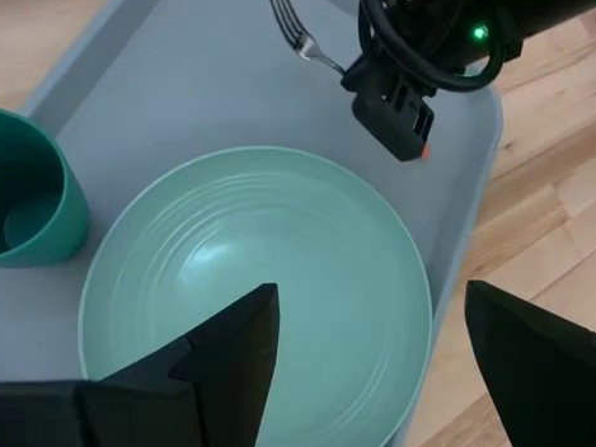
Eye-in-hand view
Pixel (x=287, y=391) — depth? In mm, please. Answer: Relative to the camera, pixel (x=287, y=391) sits at a depth of 320 mm.
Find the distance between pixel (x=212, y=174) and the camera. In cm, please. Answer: The camera is separated from pixel (x=212, y=174) by 32.6 cm.
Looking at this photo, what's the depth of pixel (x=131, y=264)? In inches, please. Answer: Pixel (x=131, y=264) is at a depth of 11.9 in.
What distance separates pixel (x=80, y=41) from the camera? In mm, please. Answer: From the viewpoint of this photo, pixel (x=80, y=41) is 325 mm away.
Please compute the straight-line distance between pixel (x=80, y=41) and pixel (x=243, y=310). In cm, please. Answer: Measured in 3D, the distance from pixel (x=80, y=41) to pixel (x=243, y=310) is 32.1 cm.
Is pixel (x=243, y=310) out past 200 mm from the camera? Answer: no
